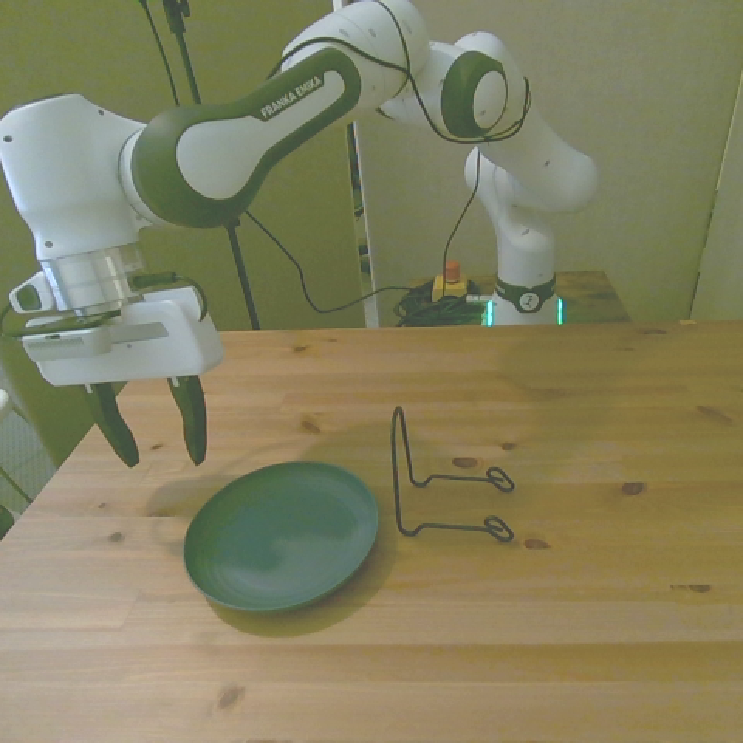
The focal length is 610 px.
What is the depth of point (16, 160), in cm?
49.9
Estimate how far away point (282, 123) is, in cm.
55.5
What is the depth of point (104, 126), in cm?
54.1
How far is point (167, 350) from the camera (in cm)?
56.1
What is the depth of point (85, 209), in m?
0.523
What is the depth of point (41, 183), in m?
0.504
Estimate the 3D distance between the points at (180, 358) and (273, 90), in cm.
25.8
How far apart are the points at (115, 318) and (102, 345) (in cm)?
3.6
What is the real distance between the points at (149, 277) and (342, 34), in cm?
32.8
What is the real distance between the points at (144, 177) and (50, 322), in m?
0.194
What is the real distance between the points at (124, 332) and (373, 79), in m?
0.379
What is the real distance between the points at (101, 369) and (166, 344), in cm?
8.7
